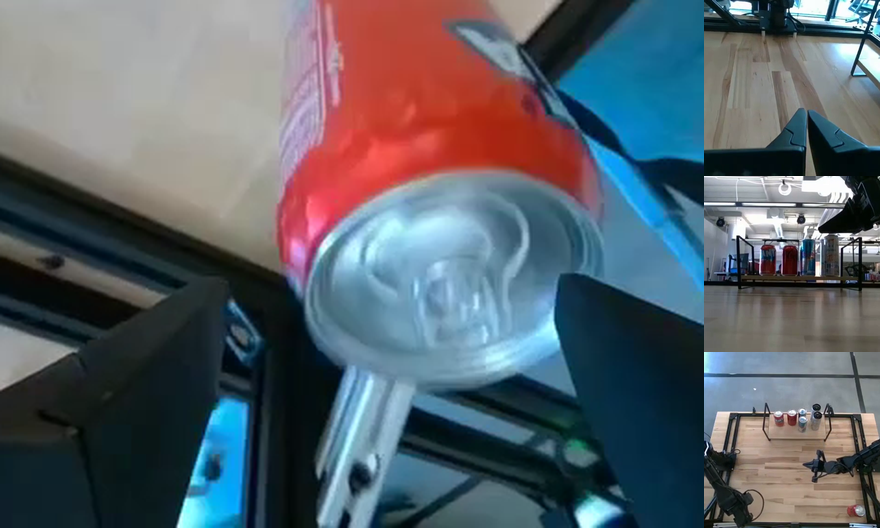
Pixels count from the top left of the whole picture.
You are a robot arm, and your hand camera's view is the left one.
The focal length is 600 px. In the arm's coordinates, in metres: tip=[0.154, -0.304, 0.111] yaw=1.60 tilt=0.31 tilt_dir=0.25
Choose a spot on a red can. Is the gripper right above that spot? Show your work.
Red can: at (431, 140)
Going straight down, the gripper lands at: (391, 274)
Offset right in the picture ≈ 0.007 m
Offset up in the picture ≈ 0.027 m
Picture right, in the arm's axes = (cos(yaw), sin(yaw)) = (cos(1.60), sin(1.60)) = (-0.029, 1.000)
Picture up, in the arm's axes = (-sin(yaw), cos(yaw)) = (-1.000, -0.029)
Move = offset right * picture right + offset up * picture up = 0.007 * (-0.029, 1.000) + 0.027 * (-1.000, -0.029) = (-0.027, 0.006) m
New position = tip + move = (0.154, -0.304) + (-0.027, 0.006) = (0.127, -0.298) m
Length of the move = sqrt((-0.027)^2 + 0.006^2) = 0.028 m
Lined up (within 0.02 m)? 0.028 >= 0.02, so no
